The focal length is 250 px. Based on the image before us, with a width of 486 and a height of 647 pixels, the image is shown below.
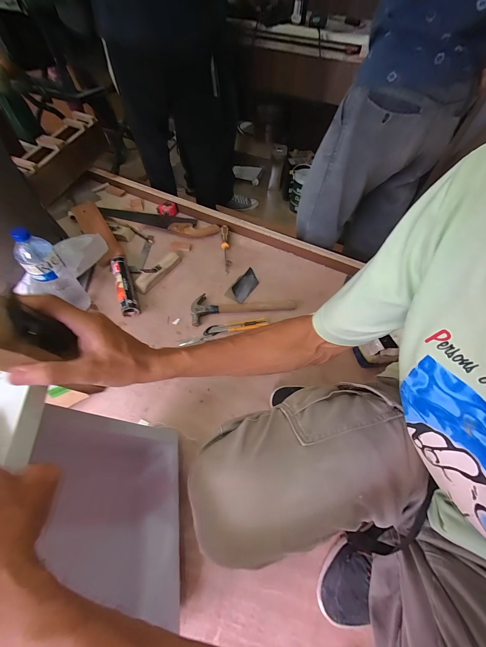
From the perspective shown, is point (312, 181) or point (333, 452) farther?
point (312, 181)

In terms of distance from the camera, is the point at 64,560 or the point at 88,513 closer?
the point at 64,560

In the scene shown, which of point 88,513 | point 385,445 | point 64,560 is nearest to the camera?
point 385,445

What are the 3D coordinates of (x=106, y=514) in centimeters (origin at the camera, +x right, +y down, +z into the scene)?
(-23.1, 32.5, 42.5)

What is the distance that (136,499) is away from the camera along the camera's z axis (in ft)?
1.555

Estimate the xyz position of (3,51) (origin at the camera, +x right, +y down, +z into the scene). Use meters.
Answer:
(-1.043, -1.186, 1.090)

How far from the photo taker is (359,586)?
42.2 centimetres

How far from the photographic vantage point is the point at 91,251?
739mm

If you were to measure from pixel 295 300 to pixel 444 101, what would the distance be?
0.601 m

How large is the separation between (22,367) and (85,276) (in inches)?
26.02

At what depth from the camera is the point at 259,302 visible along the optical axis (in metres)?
0.789

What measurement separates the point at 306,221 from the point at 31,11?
49.20 inches

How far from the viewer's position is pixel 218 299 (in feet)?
2.655

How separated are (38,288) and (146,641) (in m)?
0.726

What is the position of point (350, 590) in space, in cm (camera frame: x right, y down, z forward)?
(18.1, 45.1, 42.3)

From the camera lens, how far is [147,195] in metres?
1.062

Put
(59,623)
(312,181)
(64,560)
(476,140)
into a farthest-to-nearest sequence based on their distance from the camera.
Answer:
(476,140)
(312,181)
(64,560)
(59,623)

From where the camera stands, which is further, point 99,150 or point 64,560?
point 99,150

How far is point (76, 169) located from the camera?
3.455 feet

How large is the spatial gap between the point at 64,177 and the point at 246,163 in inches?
51.31

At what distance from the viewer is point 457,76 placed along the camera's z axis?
0.578 meters

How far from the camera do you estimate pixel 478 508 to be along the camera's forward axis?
221 mm

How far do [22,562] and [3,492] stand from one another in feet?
0.183
